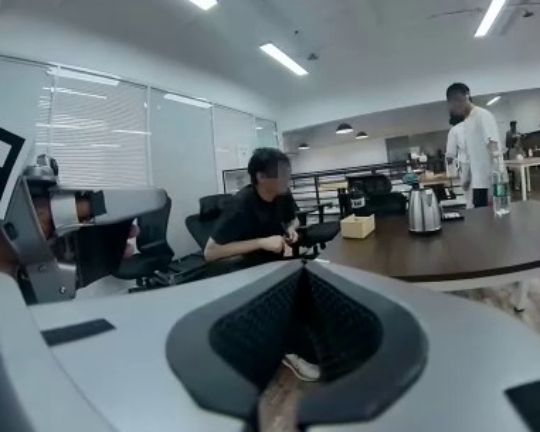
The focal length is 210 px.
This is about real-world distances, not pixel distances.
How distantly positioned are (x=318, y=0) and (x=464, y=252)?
12.107 feet

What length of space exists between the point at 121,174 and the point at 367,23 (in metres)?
4.519

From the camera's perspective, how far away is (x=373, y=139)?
497.4cm

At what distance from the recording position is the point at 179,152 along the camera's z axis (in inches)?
107.75

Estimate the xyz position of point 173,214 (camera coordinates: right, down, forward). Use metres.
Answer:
(-1.206, 0.016, 2.684)

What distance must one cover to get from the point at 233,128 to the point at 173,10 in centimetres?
209.4

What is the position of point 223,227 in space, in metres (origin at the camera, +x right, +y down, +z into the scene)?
(-0.226, 0.058, 1.065)

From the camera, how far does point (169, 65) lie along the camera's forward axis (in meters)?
2.507

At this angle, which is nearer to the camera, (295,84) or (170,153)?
(170,153)

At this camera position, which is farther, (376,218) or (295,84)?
(295,84)

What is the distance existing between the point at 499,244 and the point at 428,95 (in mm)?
4088

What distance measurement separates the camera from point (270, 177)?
1093 millimetres

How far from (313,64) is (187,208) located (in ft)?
13.084

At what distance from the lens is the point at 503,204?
27.51 inches

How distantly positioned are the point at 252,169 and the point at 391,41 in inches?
174.02

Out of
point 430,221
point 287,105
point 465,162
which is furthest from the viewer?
point 287,105

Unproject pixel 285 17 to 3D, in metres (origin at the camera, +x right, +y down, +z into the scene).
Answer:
(0.127, -3.189, 2.528)

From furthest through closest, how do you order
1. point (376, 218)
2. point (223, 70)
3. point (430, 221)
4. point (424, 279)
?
point (223, 70)
point (376, 218)
point (430, 221)
point (424, 279)

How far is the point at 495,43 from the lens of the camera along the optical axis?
5.801 ft

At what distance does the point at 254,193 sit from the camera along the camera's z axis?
1161 millimetres

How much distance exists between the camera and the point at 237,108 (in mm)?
3599

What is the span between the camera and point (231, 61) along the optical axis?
3.370 m

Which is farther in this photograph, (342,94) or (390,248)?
(342,94)
